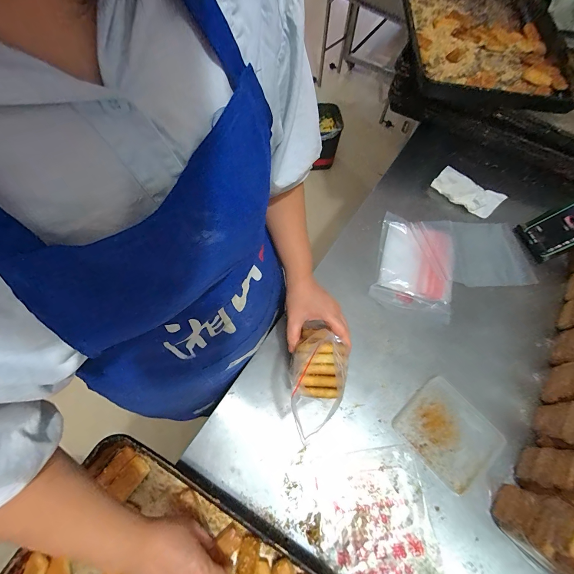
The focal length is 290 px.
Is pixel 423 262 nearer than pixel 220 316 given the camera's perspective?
No

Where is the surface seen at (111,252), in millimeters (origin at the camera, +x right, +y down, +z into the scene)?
(-97, -19, 161)

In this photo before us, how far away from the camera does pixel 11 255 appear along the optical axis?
0.14 m

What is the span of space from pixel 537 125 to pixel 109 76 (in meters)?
0.91

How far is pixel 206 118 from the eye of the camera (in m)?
0.18

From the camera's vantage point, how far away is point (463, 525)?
0.45 metres

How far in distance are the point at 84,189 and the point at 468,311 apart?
2.167 ft

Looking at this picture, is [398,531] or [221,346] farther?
[398,531]

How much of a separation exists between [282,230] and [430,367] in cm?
37.5

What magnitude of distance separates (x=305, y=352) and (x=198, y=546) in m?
0.28

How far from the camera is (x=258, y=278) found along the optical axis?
42.1 centimetres

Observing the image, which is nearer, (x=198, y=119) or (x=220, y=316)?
(x=198, y=119)

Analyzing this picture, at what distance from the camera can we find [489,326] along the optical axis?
59.4 centimetres

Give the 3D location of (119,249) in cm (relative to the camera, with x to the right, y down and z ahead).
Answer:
(-9.4, -2.1, 16.3)

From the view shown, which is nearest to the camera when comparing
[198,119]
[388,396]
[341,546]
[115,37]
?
[115,37]

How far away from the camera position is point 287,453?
48.3 centimetres

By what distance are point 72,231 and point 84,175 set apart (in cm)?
2.9

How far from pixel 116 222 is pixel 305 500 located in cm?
48.9

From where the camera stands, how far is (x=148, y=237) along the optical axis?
0.17 m

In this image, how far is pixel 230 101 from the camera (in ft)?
0.63

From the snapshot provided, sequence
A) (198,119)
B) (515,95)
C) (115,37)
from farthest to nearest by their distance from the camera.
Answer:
(515,95)
(198,119)
(115,37)

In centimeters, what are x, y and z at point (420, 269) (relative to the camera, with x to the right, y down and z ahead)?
(27.3, -3.6, 59.2)

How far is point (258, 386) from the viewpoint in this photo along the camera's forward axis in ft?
1.72
